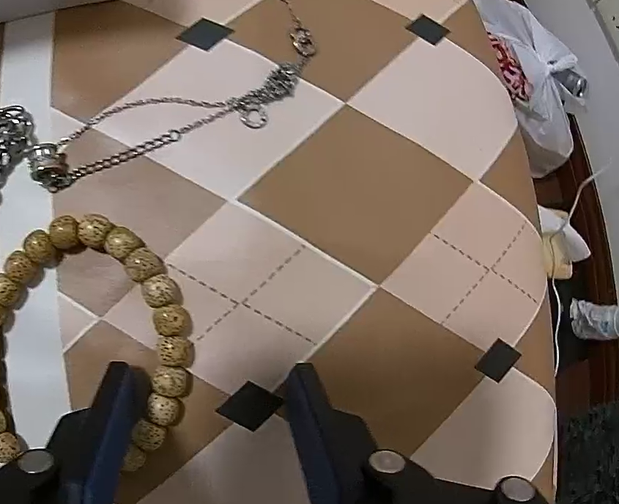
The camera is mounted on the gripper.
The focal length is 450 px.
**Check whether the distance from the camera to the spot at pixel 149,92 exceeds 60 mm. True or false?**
true

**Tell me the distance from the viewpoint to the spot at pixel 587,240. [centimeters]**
about 64.7 cm

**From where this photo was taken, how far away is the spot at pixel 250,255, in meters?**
about 0.131 m

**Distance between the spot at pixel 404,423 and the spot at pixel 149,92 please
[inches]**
about 5.2 in

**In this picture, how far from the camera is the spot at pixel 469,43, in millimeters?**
about 160 mm

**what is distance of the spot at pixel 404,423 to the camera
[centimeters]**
about 13.4 cm

